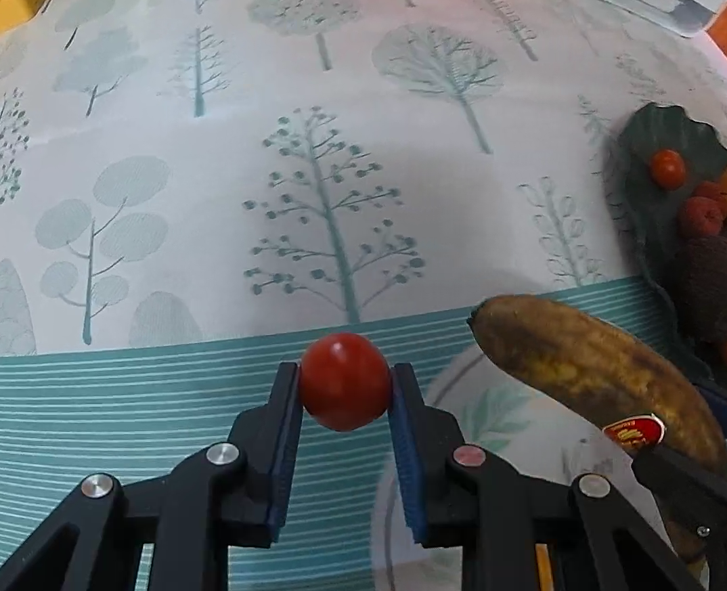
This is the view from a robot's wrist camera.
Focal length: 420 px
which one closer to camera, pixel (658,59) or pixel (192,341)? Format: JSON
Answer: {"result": "pixel (192,341)"}
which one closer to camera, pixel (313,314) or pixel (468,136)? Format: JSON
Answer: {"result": "pixel (313,314)"}
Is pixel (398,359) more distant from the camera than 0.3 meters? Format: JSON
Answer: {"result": false}
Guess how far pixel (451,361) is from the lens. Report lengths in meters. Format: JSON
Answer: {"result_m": 0.188}
